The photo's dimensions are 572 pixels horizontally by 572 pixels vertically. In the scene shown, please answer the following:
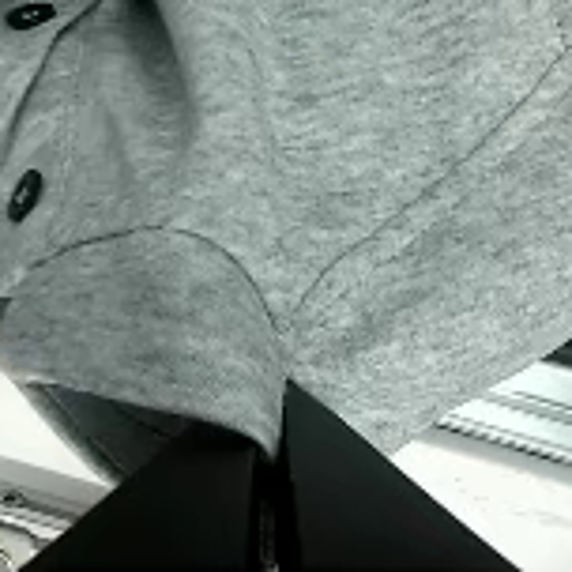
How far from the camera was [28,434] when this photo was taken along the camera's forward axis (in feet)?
1.205

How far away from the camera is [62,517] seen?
0.373 m

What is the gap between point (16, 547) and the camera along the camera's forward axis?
0.368 meters

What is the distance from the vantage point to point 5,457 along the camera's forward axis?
1.215ft

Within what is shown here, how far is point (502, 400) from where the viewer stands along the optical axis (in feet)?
1.107

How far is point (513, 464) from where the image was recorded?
345 mm

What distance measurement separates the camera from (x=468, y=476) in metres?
0.348

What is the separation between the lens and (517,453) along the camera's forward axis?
343 millimetres
